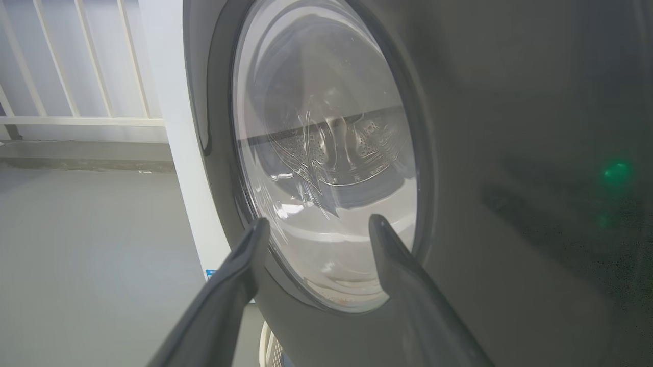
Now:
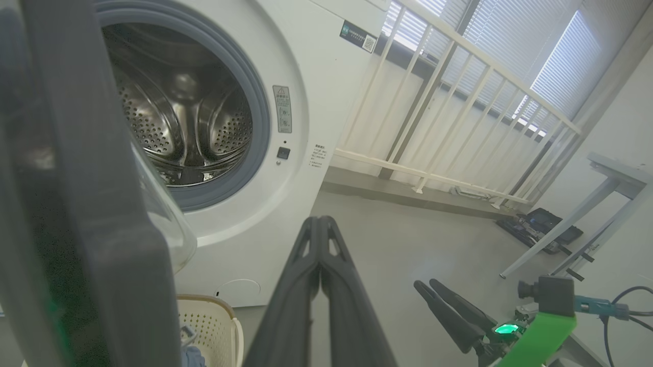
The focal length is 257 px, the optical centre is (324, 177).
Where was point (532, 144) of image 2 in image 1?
out of view
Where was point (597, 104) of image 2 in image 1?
out of view
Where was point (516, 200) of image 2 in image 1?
out of view
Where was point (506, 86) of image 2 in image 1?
out of view
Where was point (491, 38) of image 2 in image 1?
out of view
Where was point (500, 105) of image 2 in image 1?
out of view
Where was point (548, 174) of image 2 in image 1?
out of view
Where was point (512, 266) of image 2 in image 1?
out of view
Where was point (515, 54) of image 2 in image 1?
out of view
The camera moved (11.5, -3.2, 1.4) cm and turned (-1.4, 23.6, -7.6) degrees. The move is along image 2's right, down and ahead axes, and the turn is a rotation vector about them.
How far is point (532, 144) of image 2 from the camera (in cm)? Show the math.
In image 1: out of view, so can't triangulate
Depth: about 176.1 cm
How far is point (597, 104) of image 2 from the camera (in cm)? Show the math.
In image 1: out of view, so can't triangulate
Depth: about 174.4 cm
